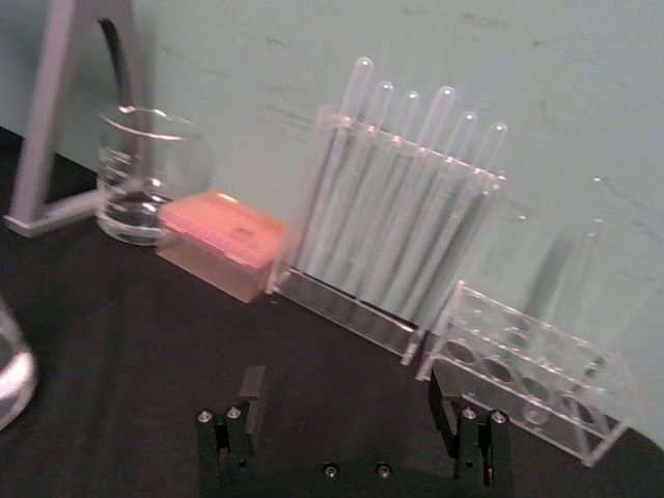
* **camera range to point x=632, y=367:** 38.1cm
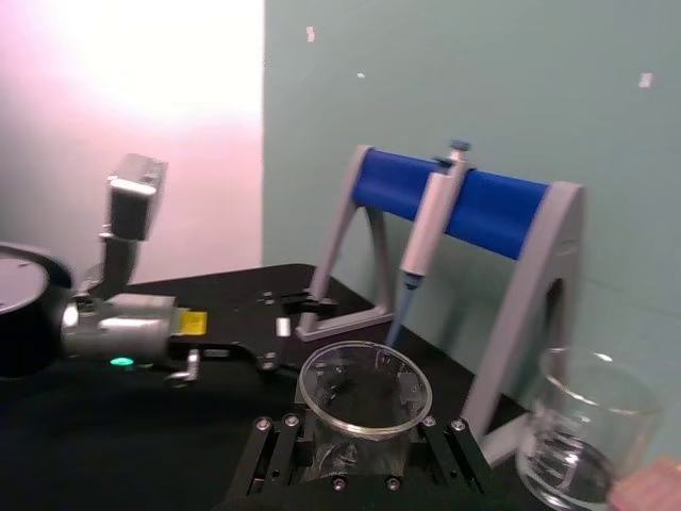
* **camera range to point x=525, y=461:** 38.4cm
